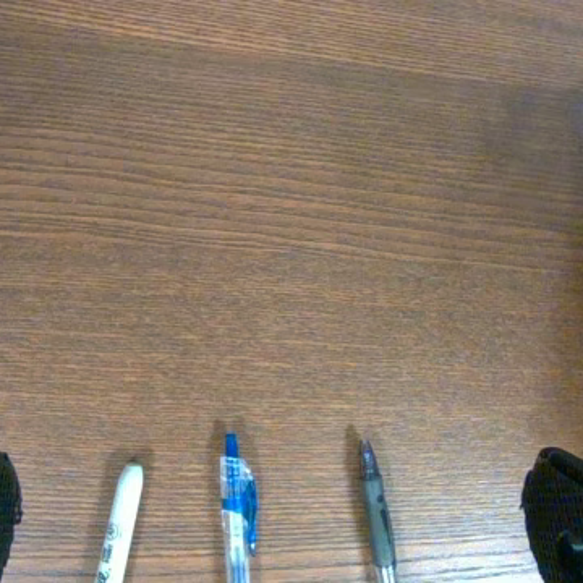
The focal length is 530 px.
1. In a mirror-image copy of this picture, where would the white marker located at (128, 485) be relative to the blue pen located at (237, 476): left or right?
right
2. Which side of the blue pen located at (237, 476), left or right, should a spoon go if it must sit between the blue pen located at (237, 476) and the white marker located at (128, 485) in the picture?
left
